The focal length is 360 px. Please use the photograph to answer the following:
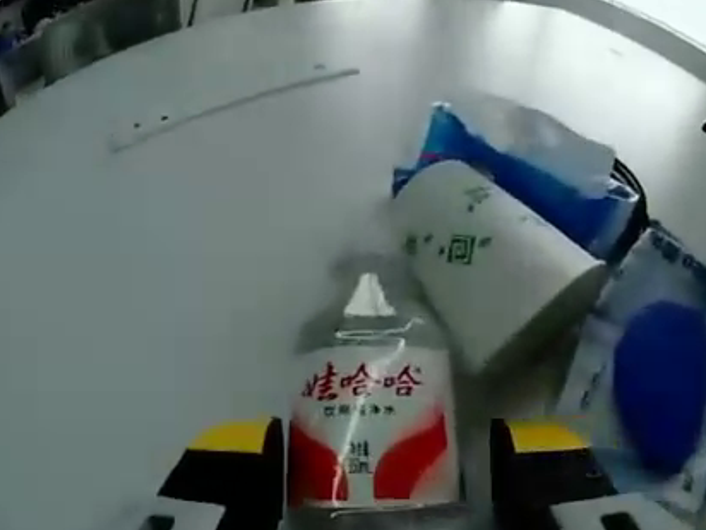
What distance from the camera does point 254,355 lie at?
17.1 cm

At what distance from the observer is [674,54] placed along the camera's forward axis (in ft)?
4.031

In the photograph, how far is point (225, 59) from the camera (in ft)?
1.517

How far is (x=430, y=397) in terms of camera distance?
97 mm

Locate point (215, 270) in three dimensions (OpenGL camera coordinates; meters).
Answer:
(-0.083, -0.004, -0.207)

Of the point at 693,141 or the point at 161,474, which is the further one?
the point at 693,141

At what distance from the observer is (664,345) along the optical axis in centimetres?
13.9

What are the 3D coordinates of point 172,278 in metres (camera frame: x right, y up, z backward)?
(-0.112, -0.009, -0.204)

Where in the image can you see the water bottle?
[370,450]

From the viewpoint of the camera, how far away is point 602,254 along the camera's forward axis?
0.162m

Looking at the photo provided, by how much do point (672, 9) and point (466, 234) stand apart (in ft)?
8.252

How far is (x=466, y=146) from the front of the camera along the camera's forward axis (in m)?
0.199

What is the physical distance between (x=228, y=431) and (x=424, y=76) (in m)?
0.408

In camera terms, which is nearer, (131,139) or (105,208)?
(105,208)

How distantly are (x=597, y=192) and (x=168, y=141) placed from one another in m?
0.354

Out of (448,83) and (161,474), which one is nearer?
(161,474)

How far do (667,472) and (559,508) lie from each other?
5.02 inches

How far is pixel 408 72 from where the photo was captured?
1.271 feet
